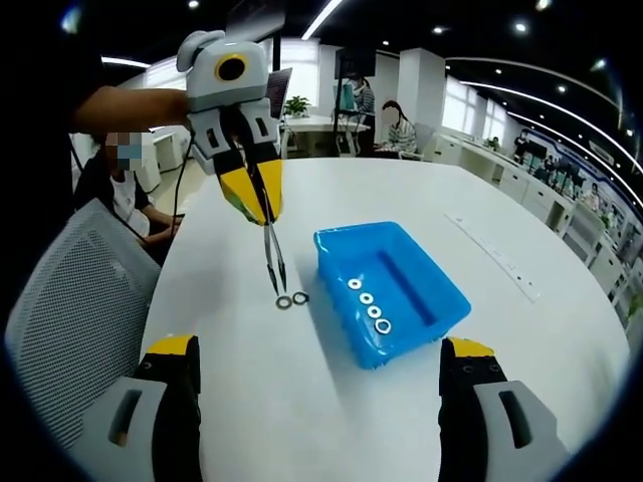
The camera depth at the point at x=301, y=211 is 16.1 inches.
The Euclidean distance from the point at x=390, y=394 to the point at x=301, y=211 measures 13.5 inches.
Of the two, the point at x=402, y=156 and the point at x=432, y=177, the farther is the point at x=402, y=156.
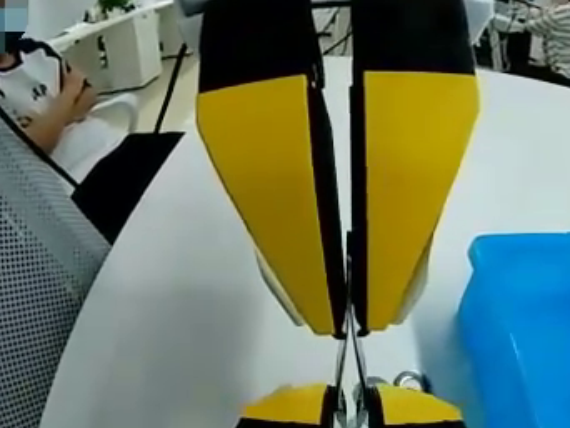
The camera depth at the point at x=554, y=350 is 5.8 inches.
The Euclidean distance from the point at x=494, y=199 to the point at x=207, y=347 measures 9.9 inches.
Of the two, the point at x=494, y=199 and the point at x=394, y=255, the farther is the point at x=494, y=199.
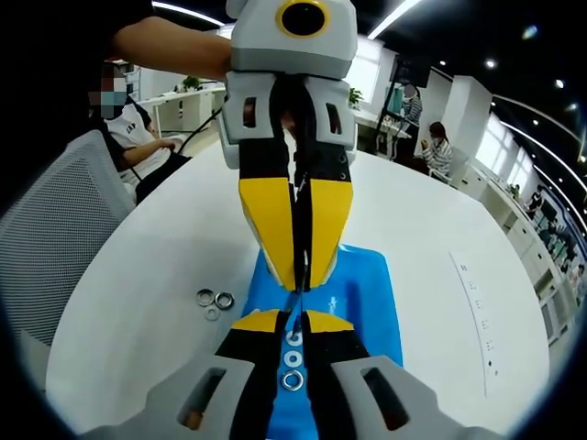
The camera depth at the point at x=417, y=179 is 22.2 inches.
The Euclidean distance from the point at x=152, y=208 to the container located at x=367, y=303 measures 12.8 inches.
Of the two, the point at x=152, y=208 and the container located at x=367, y=303, the farther is the point at x=152, y=208.
